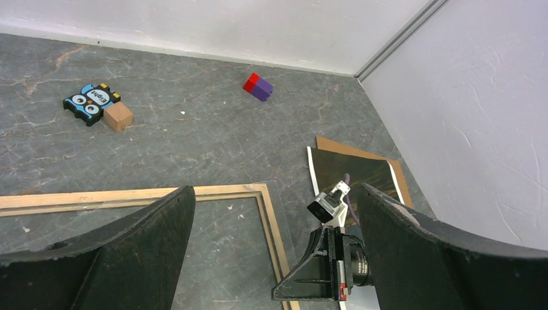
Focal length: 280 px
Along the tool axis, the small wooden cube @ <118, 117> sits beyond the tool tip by 241 mm.
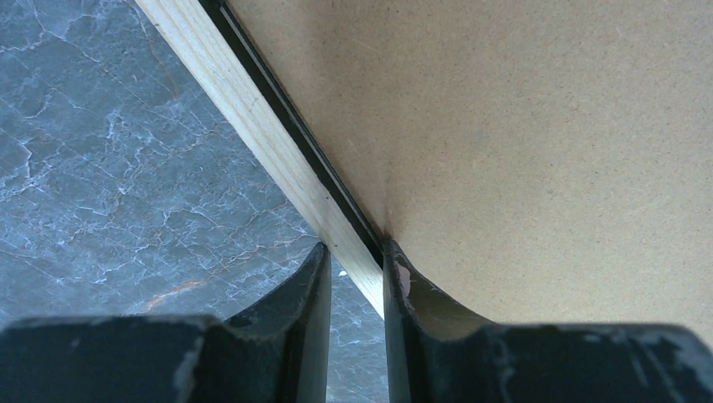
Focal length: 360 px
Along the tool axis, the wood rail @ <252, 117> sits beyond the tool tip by 24 mm.
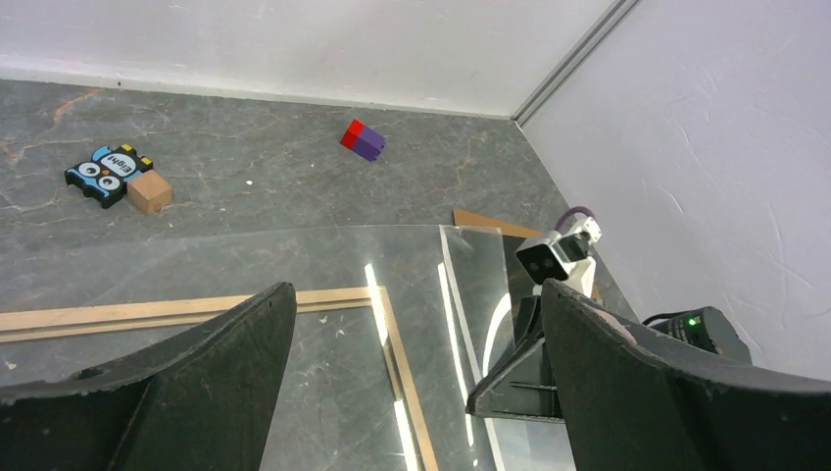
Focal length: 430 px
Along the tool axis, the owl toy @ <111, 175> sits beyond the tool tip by 252 mm.
